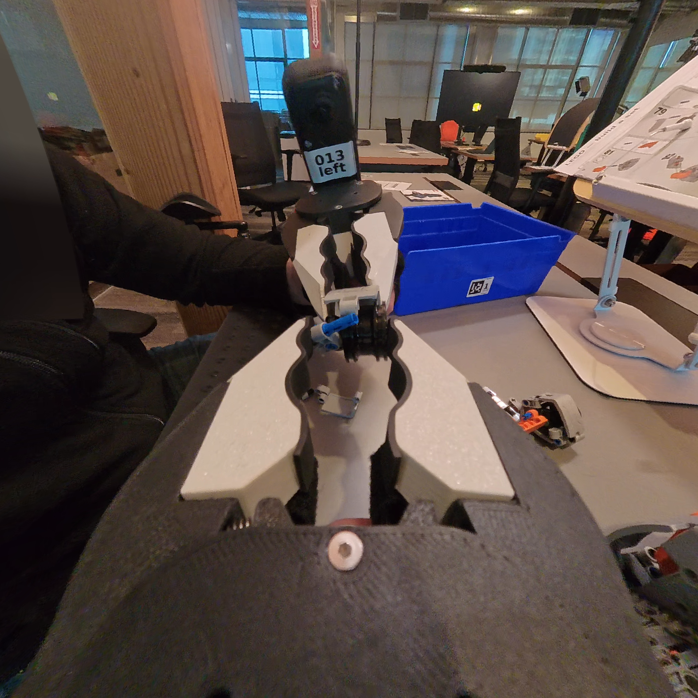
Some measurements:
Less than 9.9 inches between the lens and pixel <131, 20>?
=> No
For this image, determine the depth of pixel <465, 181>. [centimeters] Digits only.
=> 403.9
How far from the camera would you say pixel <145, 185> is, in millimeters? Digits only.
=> 604
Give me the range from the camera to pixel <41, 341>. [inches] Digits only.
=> 9.7
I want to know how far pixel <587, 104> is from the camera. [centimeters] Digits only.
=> 236.1
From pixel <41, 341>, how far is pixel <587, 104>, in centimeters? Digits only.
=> 361.9
